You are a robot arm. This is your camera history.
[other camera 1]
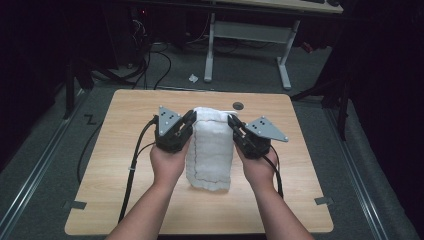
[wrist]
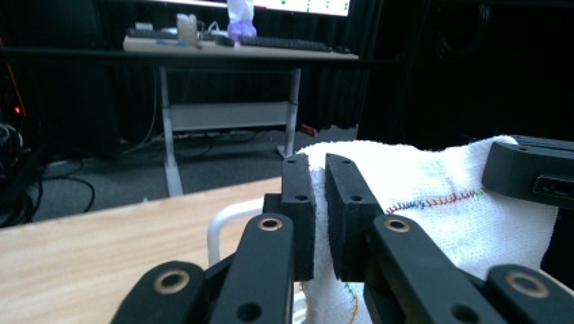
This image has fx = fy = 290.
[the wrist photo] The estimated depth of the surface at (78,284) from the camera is 33.2 cm.
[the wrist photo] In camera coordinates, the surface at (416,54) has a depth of 130.6 cm.
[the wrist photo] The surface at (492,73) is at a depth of 113.7 cm.
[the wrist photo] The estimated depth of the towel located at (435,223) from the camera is 11.4 cm.
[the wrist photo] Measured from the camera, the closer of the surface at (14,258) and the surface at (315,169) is the surface at (315,169).
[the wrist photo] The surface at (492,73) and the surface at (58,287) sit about 141.6 cm from each other.
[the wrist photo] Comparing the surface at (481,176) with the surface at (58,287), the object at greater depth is the surface at (58,287).
